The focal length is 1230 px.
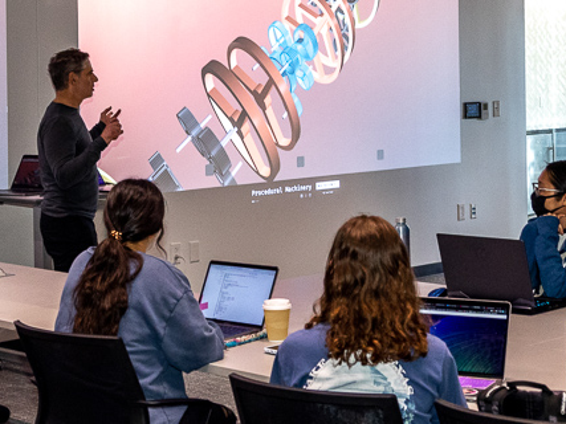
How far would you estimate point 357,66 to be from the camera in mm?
7276

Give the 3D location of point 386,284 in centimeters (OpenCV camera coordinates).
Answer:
(18, 13, 225)

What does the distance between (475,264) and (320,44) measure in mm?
3599

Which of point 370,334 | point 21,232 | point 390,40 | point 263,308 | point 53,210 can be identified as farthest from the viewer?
point 390,40

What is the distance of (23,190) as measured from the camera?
16.9 feet

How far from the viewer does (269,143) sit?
22.2 feet

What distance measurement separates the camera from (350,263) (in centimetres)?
226

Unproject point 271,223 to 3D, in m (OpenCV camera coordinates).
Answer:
(-0.07, 0.06, 6.88)

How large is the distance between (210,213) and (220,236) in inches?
6.0

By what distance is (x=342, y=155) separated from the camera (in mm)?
7255

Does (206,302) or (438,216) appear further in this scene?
(438,216)

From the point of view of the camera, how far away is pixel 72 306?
287 centimetres

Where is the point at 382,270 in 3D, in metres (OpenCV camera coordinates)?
(0.17, 0.10, 2.25)

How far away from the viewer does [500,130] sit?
27.7 ft

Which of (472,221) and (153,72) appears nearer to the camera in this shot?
(153,72)

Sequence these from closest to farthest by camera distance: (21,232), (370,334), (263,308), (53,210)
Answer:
(370,334) < (263,308) < (53,210) < (21,232)

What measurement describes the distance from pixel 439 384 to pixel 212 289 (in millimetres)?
1225

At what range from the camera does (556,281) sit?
12.3ft

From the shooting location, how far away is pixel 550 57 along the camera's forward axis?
29.4ft

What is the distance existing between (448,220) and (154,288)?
5.57 meters

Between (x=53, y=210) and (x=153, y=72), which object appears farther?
(x=153, y=72)

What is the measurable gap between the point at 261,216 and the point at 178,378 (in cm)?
397

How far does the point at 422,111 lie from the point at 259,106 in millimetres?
1490
